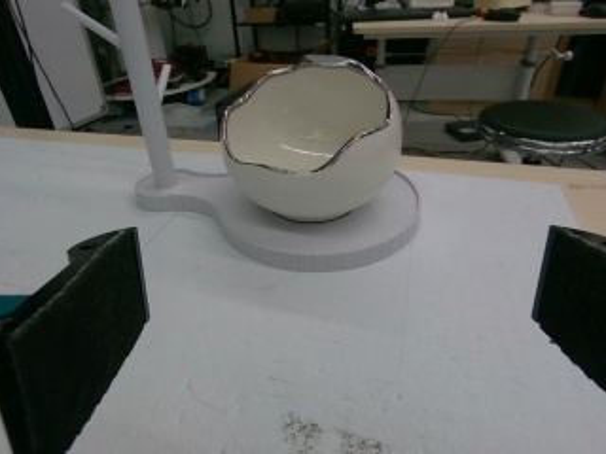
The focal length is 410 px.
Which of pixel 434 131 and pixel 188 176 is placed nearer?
pixel 188 176

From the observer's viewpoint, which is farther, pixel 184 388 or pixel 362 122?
pixel 362 122

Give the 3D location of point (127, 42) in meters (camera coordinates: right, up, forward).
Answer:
(-0.130, 0.137, 0.301)

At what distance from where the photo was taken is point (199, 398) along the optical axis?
0.21m

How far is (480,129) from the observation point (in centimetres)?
107.6

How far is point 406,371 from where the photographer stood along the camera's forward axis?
21.5 cm

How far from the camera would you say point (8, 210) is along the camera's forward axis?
37.7 cm

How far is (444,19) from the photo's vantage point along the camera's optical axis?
1.35 meters

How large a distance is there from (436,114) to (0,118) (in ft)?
6.15

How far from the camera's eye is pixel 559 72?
2.12 metres

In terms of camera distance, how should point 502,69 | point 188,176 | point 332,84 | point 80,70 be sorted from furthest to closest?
point 80,70 > point 502,69 > point 188,176 > point 332,84

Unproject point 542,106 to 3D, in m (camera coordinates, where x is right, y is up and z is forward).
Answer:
(0.651, 0.327, 1.126)

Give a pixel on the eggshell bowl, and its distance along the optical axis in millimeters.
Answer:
[311, 142], 337 millimeters

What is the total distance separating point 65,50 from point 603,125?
232.0cm

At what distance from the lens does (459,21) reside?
4.303ft

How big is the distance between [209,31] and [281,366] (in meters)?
3.17

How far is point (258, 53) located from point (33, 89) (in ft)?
6.27

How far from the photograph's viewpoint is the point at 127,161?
0.46 meters
